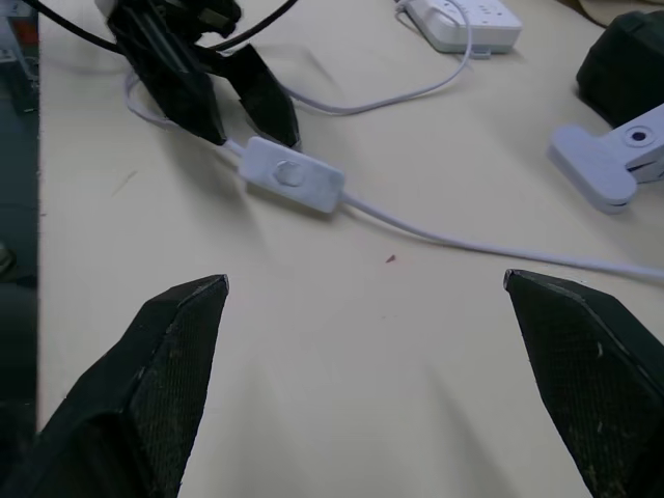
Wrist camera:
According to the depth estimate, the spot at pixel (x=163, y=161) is 9.3 inches from the camera.
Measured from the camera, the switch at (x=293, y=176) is 8.7 inches away.
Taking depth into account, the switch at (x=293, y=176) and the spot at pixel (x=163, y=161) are 3.1 inches apart.
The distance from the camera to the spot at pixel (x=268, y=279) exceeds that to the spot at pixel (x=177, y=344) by 5.1 inches.
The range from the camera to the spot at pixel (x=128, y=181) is 8.8 inches.
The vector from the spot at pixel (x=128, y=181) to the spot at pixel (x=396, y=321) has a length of 6.4 inches.
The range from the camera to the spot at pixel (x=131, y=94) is 10.5 inches.
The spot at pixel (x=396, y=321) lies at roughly 7.7 inches from the camera.
